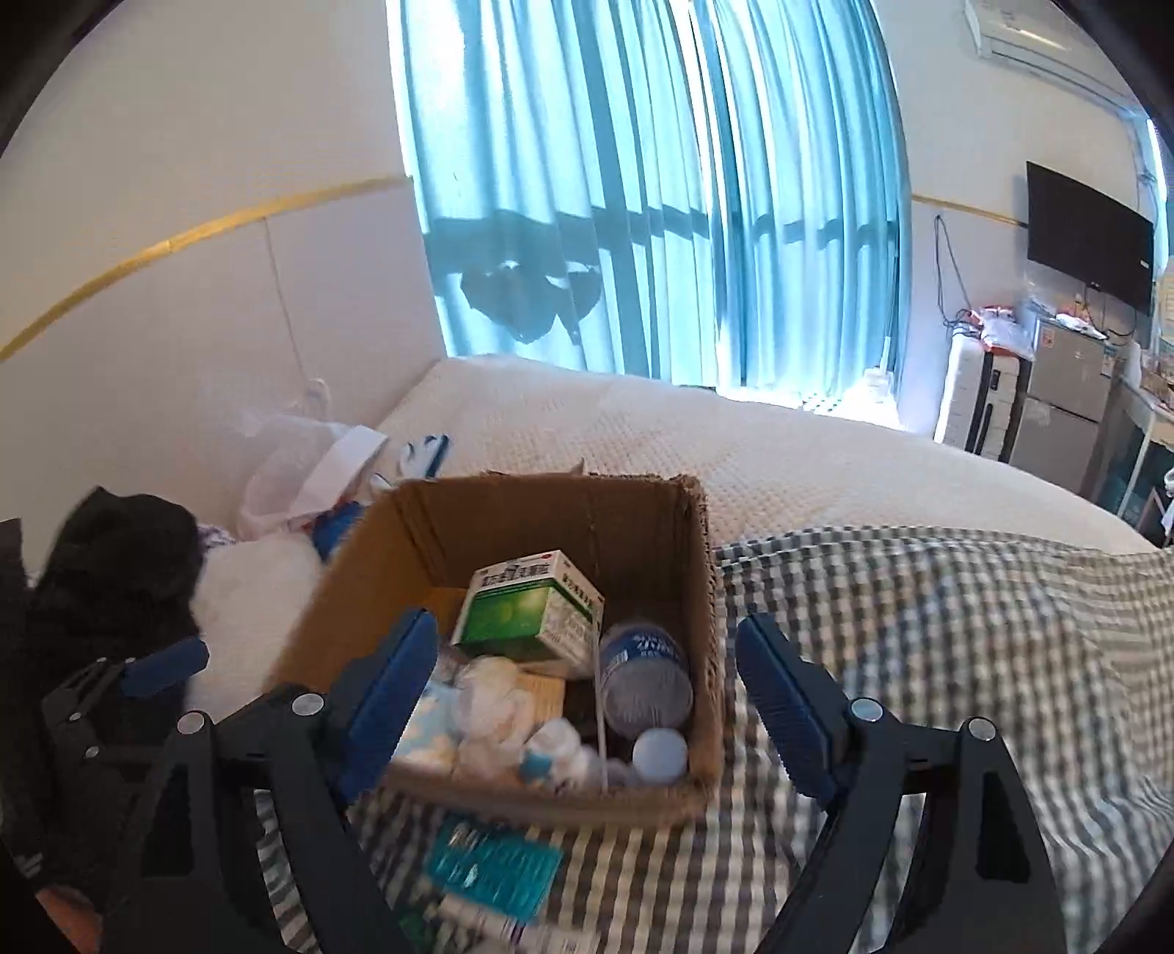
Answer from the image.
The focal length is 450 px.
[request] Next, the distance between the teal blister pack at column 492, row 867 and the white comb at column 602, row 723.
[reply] approx. 14.5 centimeters
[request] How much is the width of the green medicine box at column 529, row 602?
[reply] approx. 11.3 centimeters
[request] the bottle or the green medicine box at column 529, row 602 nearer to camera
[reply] the bottle
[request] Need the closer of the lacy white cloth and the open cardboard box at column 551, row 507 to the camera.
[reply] the lacy white cloth
